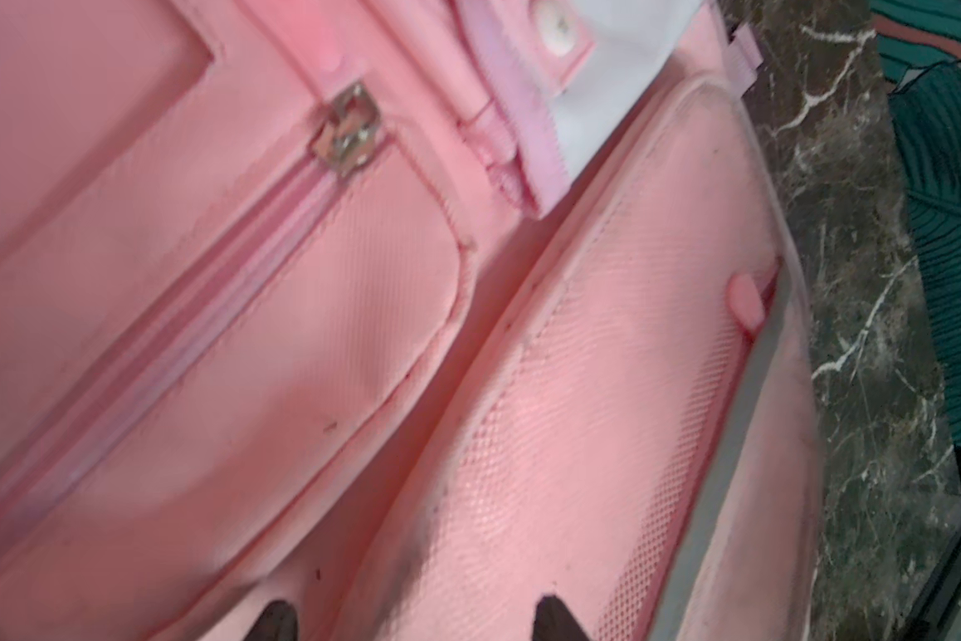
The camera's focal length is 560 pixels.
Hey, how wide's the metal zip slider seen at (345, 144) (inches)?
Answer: 0.4 in
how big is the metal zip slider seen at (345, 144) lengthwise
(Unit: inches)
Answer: 0.6 in
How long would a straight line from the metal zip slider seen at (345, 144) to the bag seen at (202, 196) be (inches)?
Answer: 1.1 in
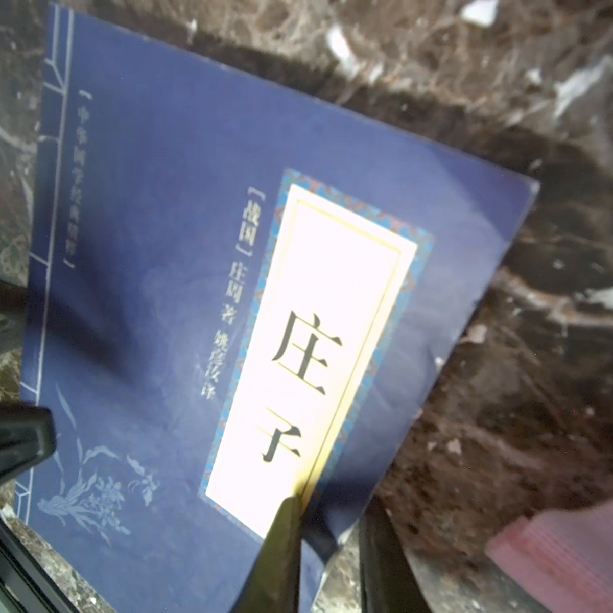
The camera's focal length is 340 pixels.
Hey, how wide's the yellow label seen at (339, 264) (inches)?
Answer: 1.2 in
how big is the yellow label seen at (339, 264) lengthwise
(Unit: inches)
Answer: 3.4 in
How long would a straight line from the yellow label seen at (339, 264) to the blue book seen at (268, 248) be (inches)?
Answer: 0.7 in
